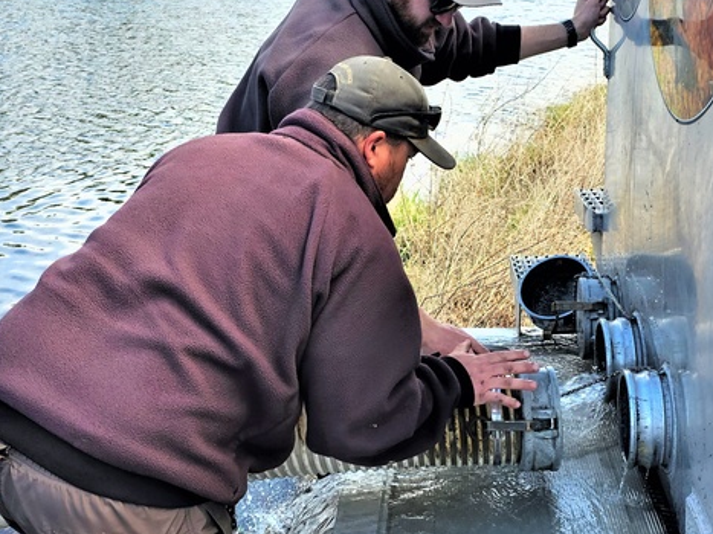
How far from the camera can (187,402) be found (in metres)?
2.39

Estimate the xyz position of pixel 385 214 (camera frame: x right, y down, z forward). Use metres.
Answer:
(0.08, -0.14, 2.81)

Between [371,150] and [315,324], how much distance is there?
51 cm

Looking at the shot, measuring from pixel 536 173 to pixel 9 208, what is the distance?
5.82 metres

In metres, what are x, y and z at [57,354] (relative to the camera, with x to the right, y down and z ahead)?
(-0.68, 0.20, 2.43)

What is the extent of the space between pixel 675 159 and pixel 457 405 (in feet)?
2.93

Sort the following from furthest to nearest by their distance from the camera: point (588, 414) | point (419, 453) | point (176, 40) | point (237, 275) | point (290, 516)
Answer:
1. point (176, 40)
2. point (290, 516)
3. point (588, 414)
4. point (419, 453)
5. point (237, 275)

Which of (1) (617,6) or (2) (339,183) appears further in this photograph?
(1) (617,6)

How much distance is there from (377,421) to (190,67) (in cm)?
1750

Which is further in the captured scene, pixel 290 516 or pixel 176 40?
pixel 176 40

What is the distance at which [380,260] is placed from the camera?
249cm

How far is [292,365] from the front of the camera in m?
2.45

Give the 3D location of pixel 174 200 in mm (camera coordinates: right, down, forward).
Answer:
(-415, -153, 2437)

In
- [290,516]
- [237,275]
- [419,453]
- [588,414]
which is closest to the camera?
[237,275]

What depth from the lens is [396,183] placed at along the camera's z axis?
2.86 metres

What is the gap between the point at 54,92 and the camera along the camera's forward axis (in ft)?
56.4

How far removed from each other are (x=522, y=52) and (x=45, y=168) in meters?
9.65

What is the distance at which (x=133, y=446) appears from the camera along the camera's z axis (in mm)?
2380

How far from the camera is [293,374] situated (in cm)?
247

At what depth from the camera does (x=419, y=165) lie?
11851 mm

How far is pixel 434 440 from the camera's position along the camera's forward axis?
2.68 meters

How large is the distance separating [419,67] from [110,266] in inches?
83.2

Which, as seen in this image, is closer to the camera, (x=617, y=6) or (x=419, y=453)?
(x=419, y=453)
